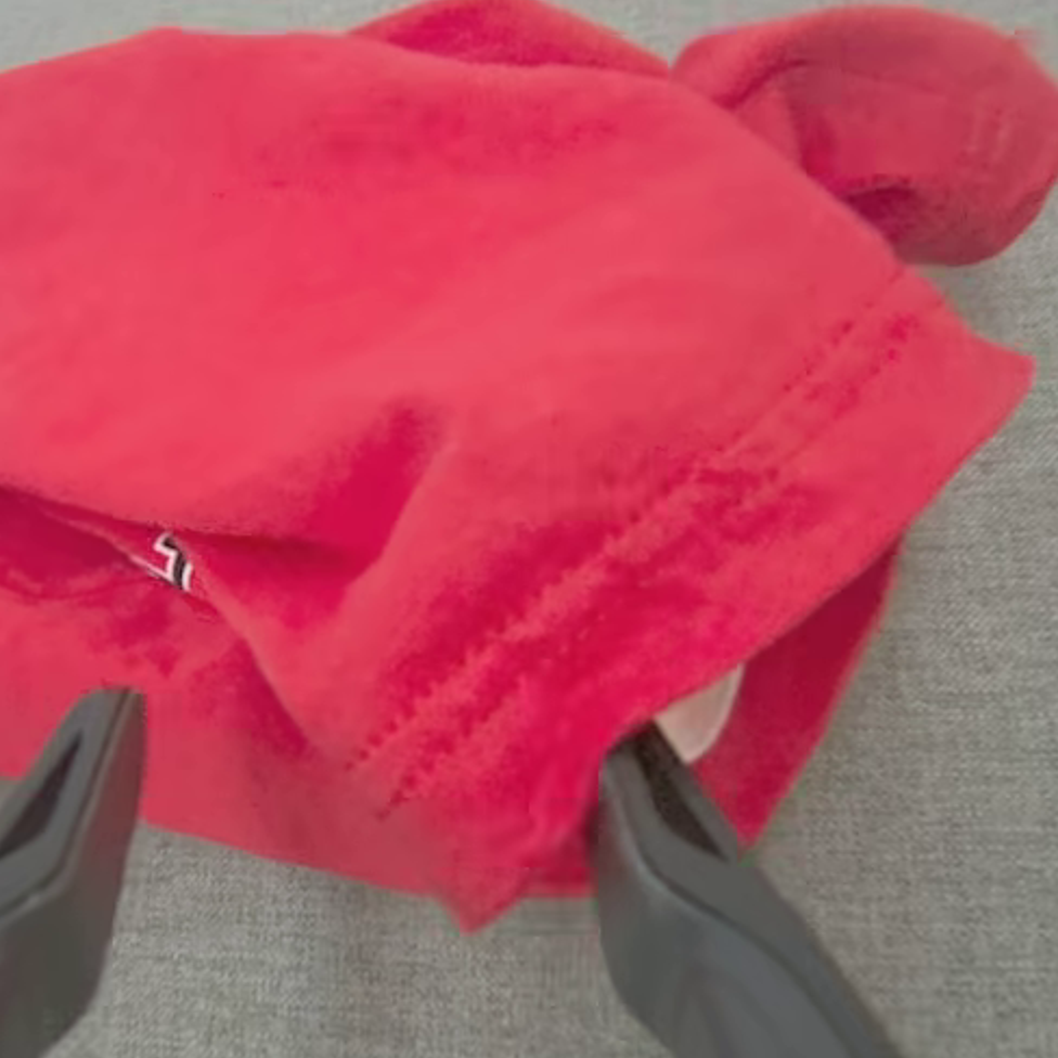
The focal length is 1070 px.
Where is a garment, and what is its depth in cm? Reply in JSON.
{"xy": [365, 386], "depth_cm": 13.3}
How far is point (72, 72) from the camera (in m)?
0.185
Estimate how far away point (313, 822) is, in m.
0.143
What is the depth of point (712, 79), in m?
0.134
